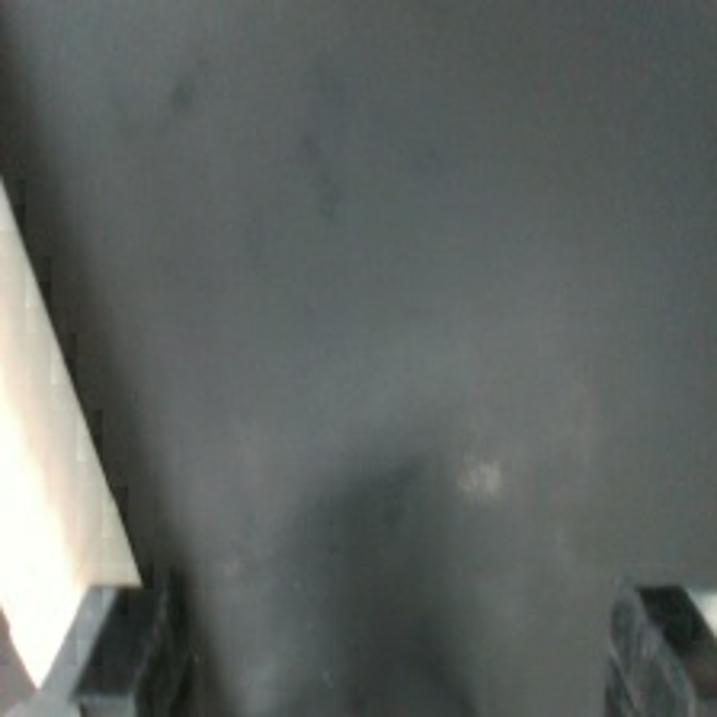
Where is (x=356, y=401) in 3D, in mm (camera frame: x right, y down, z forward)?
(-2, 9, 171)

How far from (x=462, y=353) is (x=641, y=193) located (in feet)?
0.195

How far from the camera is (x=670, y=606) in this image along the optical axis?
0.255 ft

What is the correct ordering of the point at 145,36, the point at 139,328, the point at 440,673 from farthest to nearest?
the point at 440,673 → the point at 139,328 → the point at 145,36

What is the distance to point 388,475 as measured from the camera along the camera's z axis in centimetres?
17.8

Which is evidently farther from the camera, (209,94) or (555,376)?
(555,376)

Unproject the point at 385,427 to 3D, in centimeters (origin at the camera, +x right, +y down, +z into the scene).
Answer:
(0.8, 1.4, 17.3)

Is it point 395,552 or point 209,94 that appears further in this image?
point 395,552

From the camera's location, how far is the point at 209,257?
157 mm

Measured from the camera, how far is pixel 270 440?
0.573 ft

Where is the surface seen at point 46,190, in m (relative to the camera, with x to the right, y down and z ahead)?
(-0.095, -0.027, 0.152)

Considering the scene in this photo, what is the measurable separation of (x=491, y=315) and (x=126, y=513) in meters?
0.134

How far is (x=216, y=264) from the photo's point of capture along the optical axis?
0.158 metres

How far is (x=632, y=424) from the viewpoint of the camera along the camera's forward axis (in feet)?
0.568

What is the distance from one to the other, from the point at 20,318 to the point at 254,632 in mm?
101

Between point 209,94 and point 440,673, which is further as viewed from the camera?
point 440,673

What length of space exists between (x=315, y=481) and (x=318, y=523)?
0.010m

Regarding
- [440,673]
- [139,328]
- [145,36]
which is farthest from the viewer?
[440,673]

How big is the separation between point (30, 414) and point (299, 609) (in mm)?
97

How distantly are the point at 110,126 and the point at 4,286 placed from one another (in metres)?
0.040

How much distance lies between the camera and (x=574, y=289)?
0.527 feet

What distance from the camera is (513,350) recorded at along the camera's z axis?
0.544ft

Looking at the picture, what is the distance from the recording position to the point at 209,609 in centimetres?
19.4
